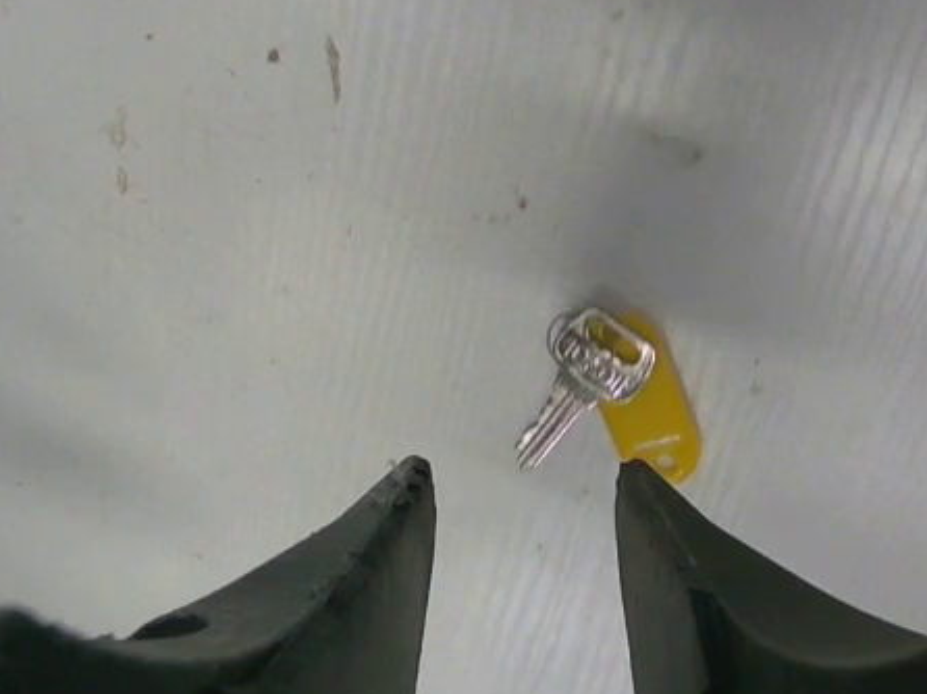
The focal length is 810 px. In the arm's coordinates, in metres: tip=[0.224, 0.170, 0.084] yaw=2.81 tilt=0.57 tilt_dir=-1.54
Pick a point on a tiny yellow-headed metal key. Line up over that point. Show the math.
Tiny yellow-headed metal key: at (651, 426)
Spot straight below the gripper: (584, 364)
Gap right in the image ~ 0.018 m
Gap up in the image ~ -0.016 m
Image right, in the arm's axes = (cos(yaw), sin(yaw)) = (cos(2.81), sin(2.81)) = (-0.946, 0.326)
Image up, in the arm's axes = (-sin(yaw), cos(yaw)) = (-0.326, -0.946)
Move = gap right * image right + gap up * image up = 0.018 * (-0.946, 0.326) + (-0.016) * (-0.326, -0.946) = (-0.012, 0.021) m
Target = tip + move = (0.224, 0.170) + (-0.012, 0.021) = (0.212, 0.191) m
Distance to move = sqrt((-0.012)**2 + 0.021**2) = 0.024 m
Lined up before moving (within 0.02 m)? 0.024 >= 0.02, so no
